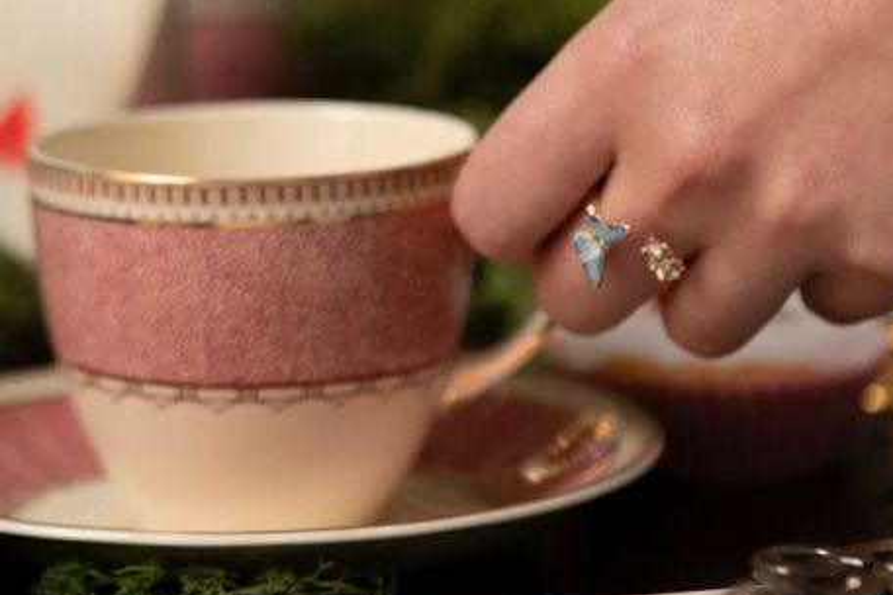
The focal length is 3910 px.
The estimated width of the blue enamel butterfly charm located at (596, 243) is 8 millimetres.
The physical width of the pink teacup comes out to 87 millimetres.
Judging from the image, the cupcake located at (743, 392) is about 64 millimetres long.
Measured end to end, the blue enamel butterfly charm located at (596, 243) is approximately 12 millimetres.
In this image, the depth of the pink teacup is roughly 707 millimetres.
